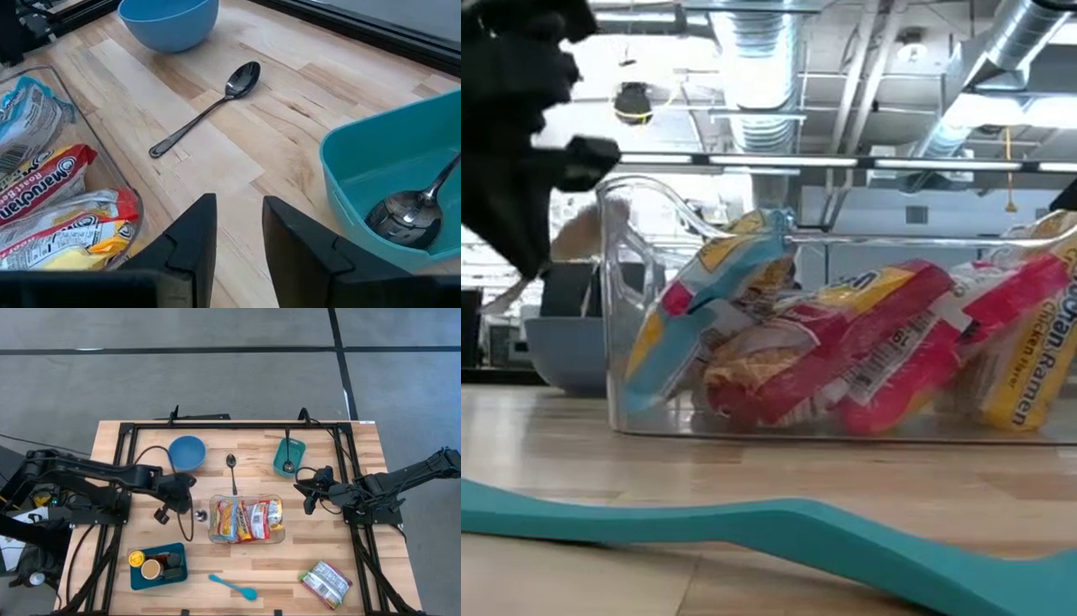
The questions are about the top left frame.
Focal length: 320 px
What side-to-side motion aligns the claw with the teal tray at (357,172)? 11 centimeters to the right, approximately.
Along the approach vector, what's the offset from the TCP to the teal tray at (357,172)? About 15 centimeters along the axis.
